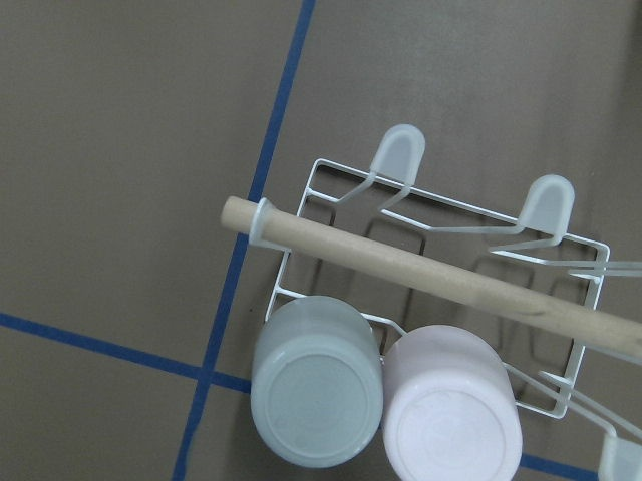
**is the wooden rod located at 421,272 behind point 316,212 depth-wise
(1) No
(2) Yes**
1

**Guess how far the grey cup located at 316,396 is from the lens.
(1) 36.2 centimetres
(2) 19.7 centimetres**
2

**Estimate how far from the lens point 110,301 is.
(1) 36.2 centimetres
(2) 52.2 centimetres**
1

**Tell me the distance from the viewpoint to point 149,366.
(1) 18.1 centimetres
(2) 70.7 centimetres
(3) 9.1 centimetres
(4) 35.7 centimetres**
4

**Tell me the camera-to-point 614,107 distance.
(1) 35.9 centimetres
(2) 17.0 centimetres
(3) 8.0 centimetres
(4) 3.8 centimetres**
1

